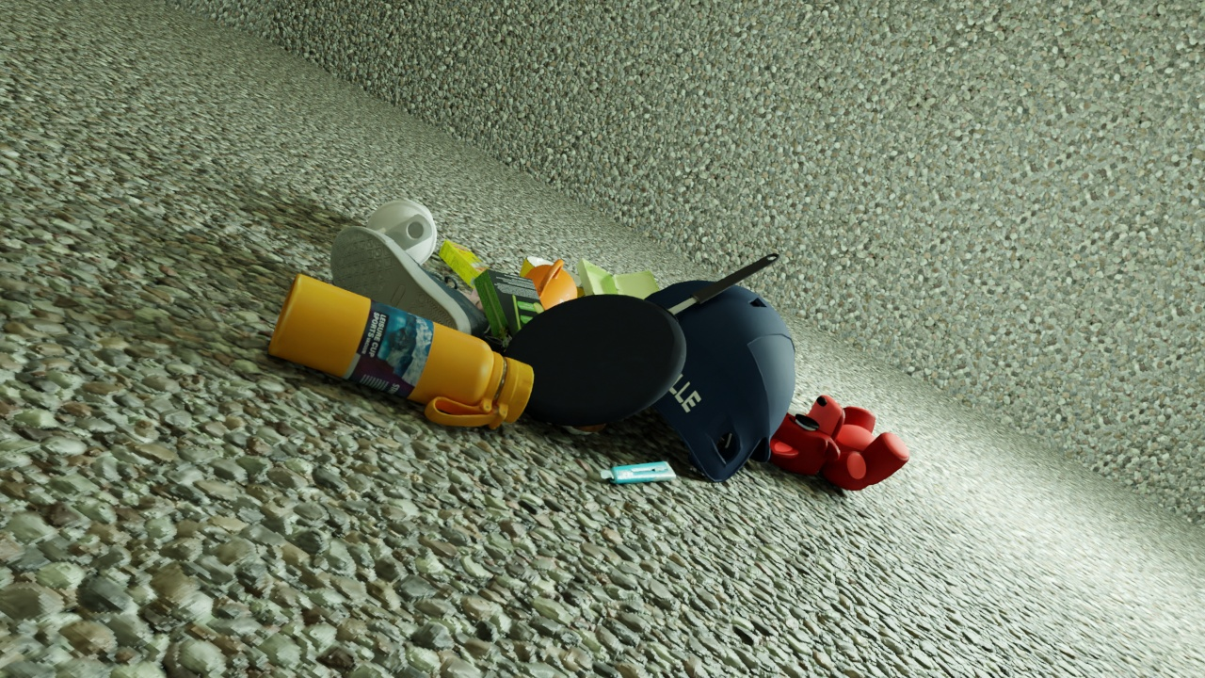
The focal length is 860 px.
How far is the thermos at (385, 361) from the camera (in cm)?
79.4
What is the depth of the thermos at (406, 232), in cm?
124.3
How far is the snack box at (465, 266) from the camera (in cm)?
133.8
